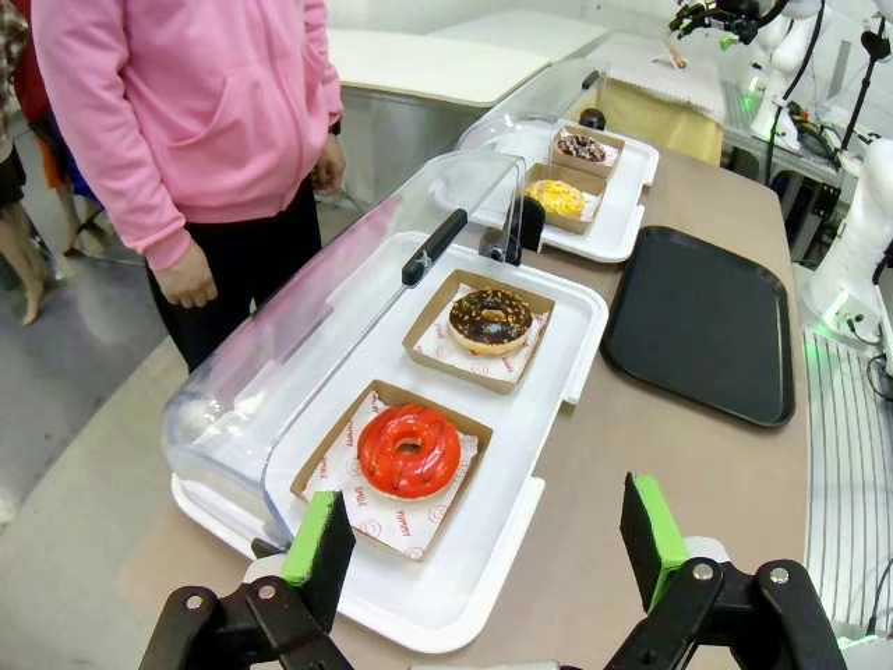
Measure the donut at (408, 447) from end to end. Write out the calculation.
Real size ≈ 9.1 cm
Edges: (357, 452), (459, 452)
Size in the image = 459 - 357 = 102 px
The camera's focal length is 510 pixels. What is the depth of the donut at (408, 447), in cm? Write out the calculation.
Distance from the camera = focal length · real size / size in the image = 510 · 9.1 / 102 = 45.5 cm
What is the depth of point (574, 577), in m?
0.40
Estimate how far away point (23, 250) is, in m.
1.66
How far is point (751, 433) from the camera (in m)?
0.50
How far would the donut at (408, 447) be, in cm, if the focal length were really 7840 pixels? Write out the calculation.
Distance from the camera = focal length · real size / size in the image = 7840 · 9.1 / 102 = 699.5 cm
